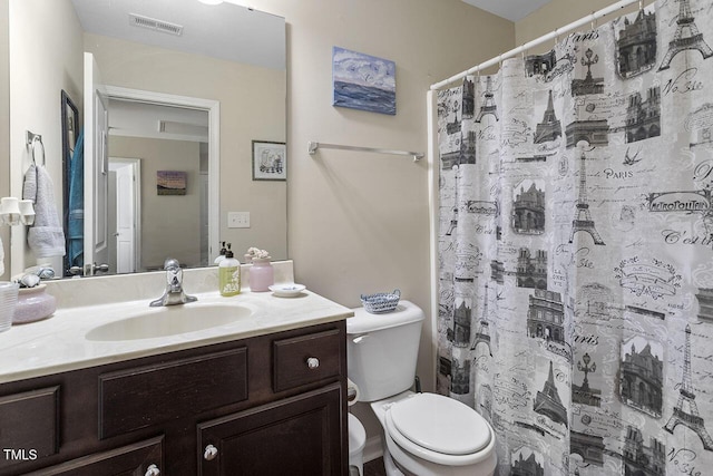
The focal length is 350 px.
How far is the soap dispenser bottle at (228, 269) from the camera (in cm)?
131.5
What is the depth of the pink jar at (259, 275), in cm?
137.8
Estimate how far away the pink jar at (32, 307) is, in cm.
99.0
